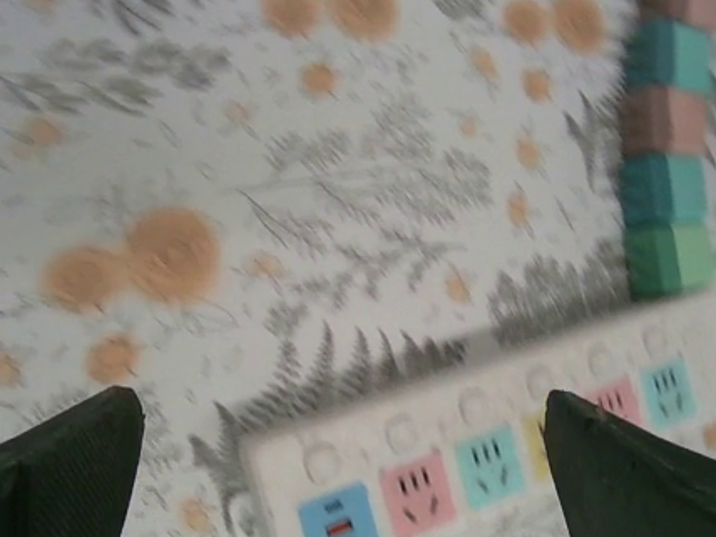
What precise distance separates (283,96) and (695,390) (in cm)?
28.7

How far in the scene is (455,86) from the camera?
0.381 meters

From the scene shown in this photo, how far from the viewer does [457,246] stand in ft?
1.207

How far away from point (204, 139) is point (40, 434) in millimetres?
232

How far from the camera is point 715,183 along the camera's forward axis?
17.86 inches

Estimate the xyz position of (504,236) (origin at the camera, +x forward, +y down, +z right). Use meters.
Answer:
(0.381, -0.018, 0.084)

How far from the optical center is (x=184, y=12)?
325mm

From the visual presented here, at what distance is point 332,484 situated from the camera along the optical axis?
11.44 inches

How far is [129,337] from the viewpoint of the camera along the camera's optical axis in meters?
0.294

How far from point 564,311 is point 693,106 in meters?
0.152

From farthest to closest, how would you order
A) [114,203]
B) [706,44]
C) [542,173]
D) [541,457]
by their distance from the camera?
[706,44] → [542,173] → [541,457] → [114,203]

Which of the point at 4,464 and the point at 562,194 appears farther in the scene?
the point at 562,194

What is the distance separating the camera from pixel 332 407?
0.327 meters

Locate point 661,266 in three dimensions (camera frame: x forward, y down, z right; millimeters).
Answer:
(395, 0, 180)

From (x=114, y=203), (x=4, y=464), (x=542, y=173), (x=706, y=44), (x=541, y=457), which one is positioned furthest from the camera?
(x=706, y=44)

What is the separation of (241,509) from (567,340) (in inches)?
7.58

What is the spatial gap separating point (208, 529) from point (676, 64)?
0.378m

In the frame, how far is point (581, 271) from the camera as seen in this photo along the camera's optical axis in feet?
1.311

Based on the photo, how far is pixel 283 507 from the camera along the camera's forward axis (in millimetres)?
280

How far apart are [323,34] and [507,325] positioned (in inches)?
7.38

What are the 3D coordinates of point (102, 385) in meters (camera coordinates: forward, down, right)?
(0.287, 0.053, -0.115)

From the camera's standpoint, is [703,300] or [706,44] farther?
[706,44]

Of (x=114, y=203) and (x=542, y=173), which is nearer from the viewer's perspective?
(x=114, y=203)
